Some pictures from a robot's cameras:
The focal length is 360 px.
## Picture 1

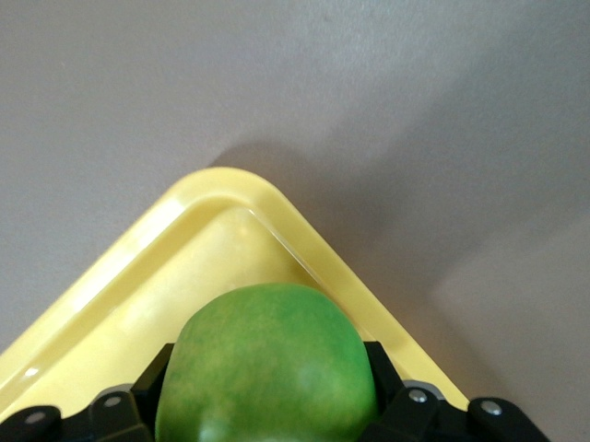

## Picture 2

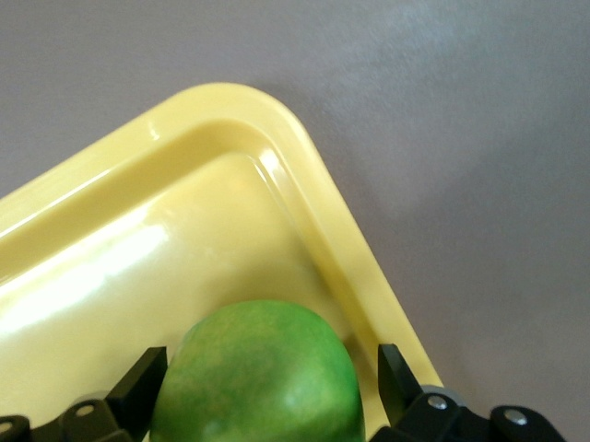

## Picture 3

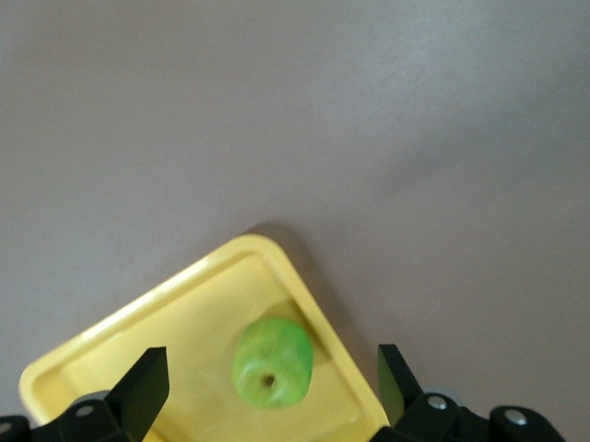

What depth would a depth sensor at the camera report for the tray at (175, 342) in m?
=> approximately 0.379 m
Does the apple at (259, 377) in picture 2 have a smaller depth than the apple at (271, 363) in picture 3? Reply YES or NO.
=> YES
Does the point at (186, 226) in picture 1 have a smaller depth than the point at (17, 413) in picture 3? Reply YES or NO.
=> YES
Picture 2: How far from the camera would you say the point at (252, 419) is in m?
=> approximately 0.102 m
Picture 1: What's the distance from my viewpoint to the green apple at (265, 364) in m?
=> approximately 0.113 m
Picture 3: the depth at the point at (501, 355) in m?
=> approximately 0.365 m
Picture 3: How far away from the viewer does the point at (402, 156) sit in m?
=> approximately 0.335 m
